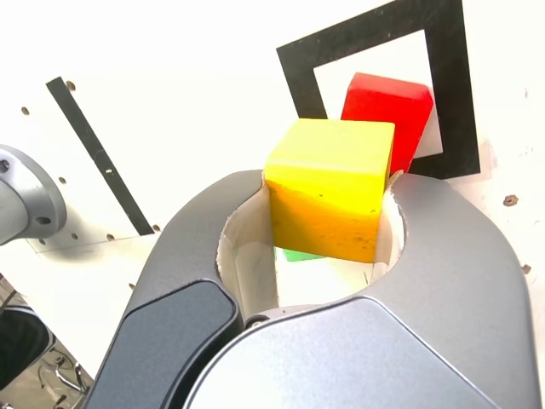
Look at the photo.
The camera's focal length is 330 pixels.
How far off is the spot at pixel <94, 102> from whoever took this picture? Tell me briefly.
The spot at pixel <94, 102> lies at roughly 26.0 centimeters from the camera.
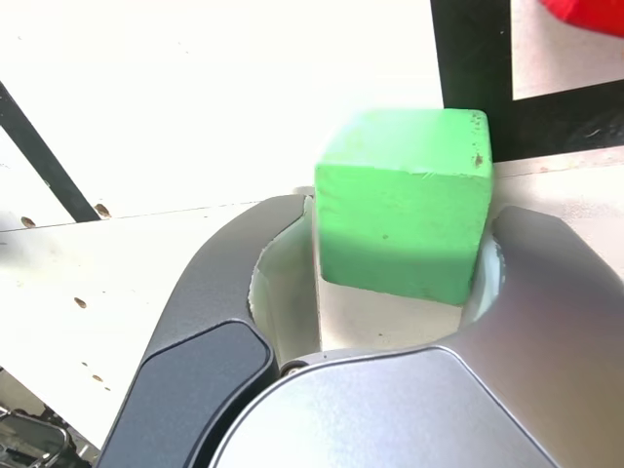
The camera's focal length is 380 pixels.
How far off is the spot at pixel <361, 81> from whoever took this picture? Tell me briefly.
The spot at pixel <361, 81> lies at roughly 11.4 centimeters from the camera.
